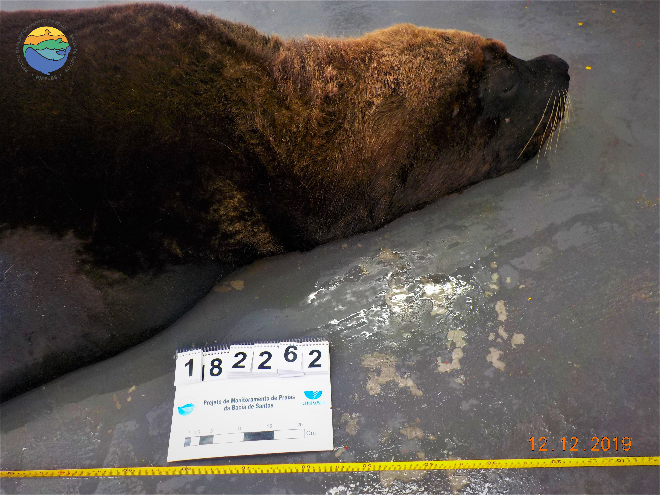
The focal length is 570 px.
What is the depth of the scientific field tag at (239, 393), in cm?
100.1
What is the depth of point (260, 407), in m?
0.99
